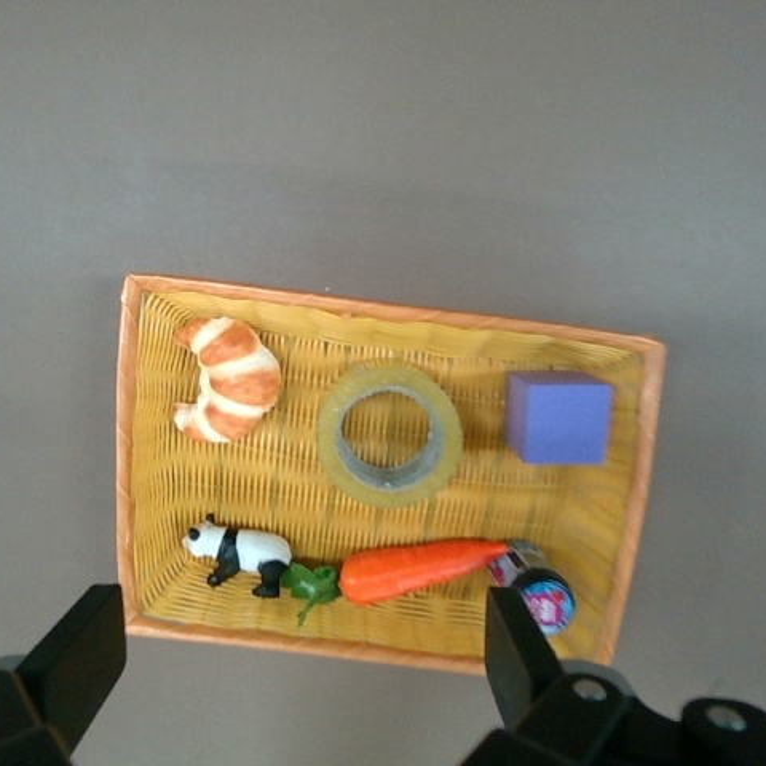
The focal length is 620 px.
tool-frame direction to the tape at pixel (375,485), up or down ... down
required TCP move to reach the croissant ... left by 6.7 cm / up by 4.7 cm / forward by 30.4 cm
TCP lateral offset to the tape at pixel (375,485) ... right by 3.5 cm
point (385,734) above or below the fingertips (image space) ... below
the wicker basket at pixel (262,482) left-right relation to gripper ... left
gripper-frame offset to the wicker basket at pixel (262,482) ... left by 5.9 cm / down by 4.9 cm / forward by 36.1 cm
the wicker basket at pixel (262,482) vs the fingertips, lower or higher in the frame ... higher
